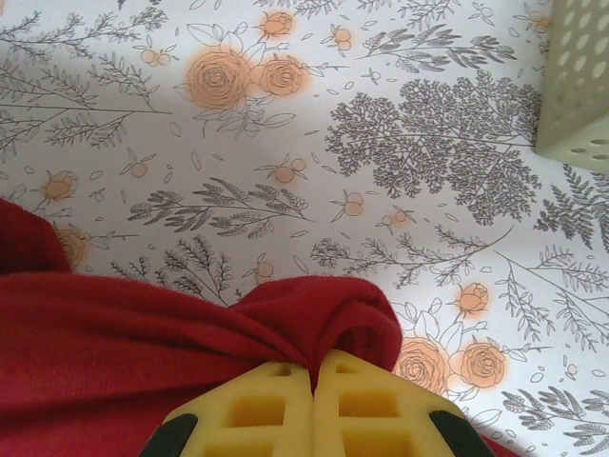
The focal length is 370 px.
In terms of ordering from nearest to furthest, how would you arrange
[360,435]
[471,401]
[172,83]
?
[360,435] < [471,401] < [172,83]

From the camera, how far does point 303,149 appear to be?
0.237m

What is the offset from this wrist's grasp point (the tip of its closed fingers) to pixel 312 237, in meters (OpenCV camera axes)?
(0.002, -0.030, 0.134)

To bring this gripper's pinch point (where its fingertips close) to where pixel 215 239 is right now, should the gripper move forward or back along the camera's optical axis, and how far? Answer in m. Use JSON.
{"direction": "forward", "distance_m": 0.130}

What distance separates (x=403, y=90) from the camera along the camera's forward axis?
0.248 m

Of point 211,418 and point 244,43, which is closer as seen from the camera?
point 211,418

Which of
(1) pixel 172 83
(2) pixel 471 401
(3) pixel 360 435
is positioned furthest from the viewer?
(1) pixel 172 83

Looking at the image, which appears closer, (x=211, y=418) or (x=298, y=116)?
(x=211, y=418)

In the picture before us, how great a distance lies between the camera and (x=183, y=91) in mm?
238

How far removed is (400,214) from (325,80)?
101 mm

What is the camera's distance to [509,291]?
0.230 meters

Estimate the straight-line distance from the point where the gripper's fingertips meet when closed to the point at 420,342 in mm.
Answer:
148

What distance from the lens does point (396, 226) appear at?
0.761 ft

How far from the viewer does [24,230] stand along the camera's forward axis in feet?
0.696

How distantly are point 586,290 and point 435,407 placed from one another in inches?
9.03

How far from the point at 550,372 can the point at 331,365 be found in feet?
0.683

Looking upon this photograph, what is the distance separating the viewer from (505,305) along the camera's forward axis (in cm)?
22.8

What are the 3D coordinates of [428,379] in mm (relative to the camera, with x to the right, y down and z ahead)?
(72, 89, 218)

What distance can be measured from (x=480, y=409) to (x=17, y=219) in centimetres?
29.3

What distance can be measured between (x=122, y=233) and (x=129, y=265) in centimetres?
2.0

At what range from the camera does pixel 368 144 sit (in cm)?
24.0

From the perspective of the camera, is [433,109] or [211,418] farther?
[433,109]

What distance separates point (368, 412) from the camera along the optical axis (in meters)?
0.073

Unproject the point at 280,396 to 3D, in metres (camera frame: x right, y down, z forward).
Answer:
(-0.005, 0.032, 0.070)

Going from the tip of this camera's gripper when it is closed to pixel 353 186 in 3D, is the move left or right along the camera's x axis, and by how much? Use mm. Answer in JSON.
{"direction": "right", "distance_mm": 28}

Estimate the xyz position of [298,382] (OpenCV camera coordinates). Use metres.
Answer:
(-0.002, 0.031, 0.074)

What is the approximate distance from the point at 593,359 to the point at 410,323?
0.117 m
